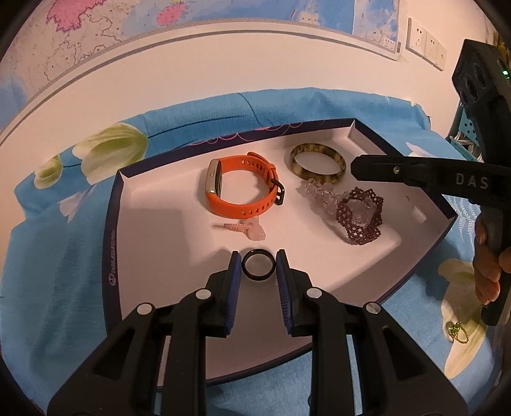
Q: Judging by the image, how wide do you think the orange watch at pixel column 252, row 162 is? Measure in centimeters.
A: Around 5.9 centimeters, I'd say.
